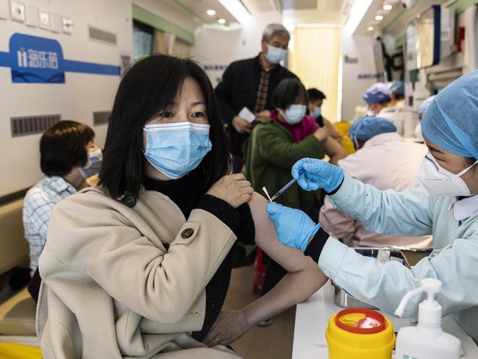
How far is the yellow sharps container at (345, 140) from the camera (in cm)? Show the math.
Edges: (340, 121), (353, 152)
Actual size ≈ 35.4 cm
Size in pixels = √((353 - 340)² + (152 - 121)²) = 34 px
Focal length ≈ 470 px
Depth = focal length × actual size / size in pixels = 470 × 35.4 / 34 = 489.4 cm
